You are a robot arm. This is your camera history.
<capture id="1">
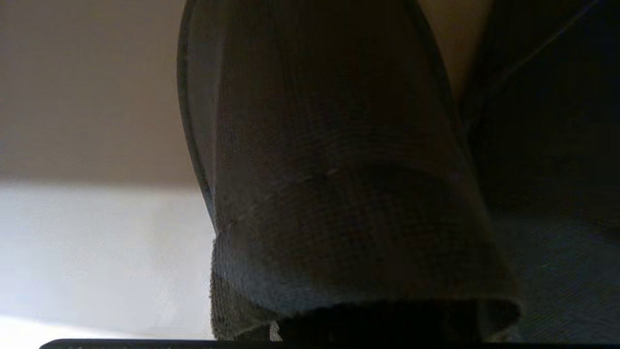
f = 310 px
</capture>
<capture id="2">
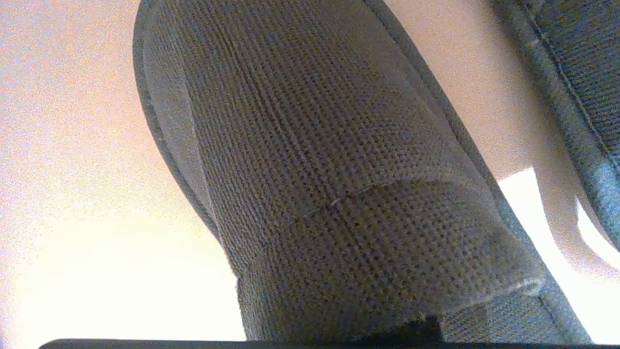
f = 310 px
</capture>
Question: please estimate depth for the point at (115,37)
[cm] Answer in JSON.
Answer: {"result_cm": 14.8}

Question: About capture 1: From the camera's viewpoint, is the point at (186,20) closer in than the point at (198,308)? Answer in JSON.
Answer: {"result": true}

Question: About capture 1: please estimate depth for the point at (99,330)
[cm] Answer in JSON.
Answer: {"result_cm": 20.2}

